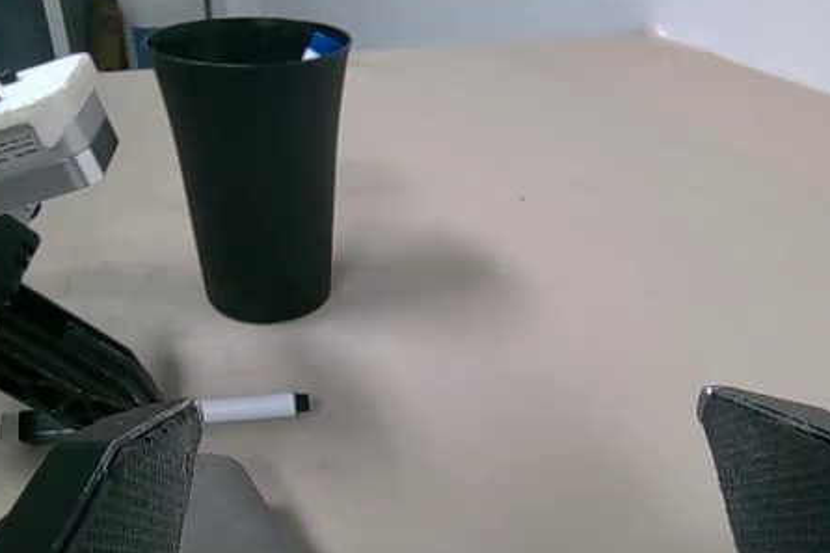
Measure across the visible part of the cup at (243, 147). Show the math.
Physical size: about 13.4 cm
Endpoints: (236, 318), (250, 17)
Size in the image = sqrt((250 - 236)^2 + (318 - 17)^2) = 301 px
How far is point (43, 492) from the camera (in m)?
0.068
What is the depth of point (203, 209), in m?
0.307
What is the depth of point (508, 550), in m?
0.230
